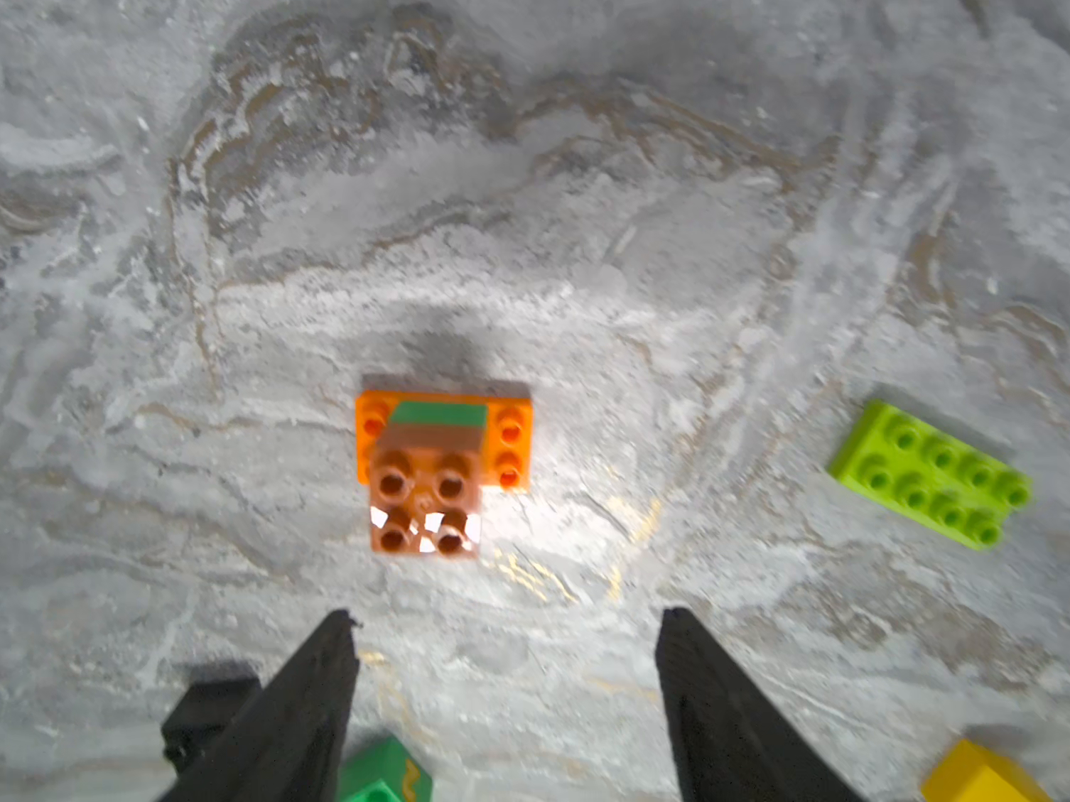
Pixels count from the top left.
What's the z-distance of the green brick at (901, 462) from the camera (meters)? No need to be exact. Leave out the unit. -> 0.17
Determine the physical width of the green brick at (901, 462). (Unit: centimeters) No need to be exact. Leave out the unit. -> 3
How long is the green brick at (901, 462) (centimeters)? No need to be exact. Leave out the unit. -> 7
